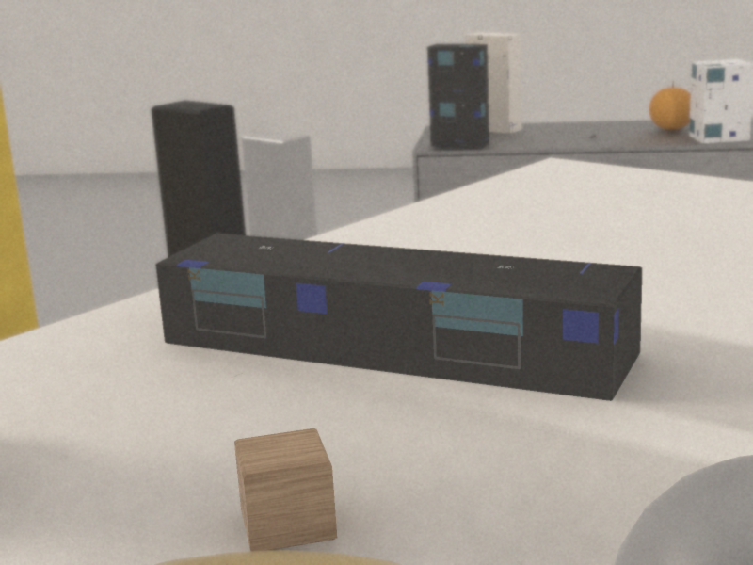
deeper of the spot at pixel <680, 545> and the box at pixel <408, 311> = the box at pixel <408, 311>
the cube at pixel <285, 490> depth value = 12.1 inches
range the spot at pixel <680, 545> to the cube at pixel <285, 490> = 5.3 inches
